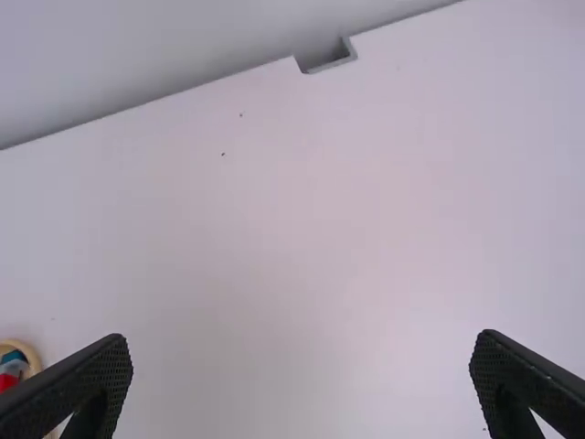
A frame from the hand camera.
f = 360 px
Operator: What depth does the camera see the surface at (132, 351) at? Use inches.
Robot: about 12 in
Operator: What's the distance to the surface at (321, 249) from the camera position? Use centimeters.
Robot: about 33 cm
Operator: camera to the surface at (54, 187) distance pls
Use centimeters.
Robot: about 35 cm
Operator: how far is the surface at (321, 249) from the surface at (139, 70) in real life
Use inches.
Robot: about 10 in
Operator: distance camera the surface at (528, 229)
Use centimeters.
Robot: about 33 cm
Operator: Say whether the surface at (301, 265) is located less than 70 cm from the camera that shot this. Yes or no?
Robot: yes
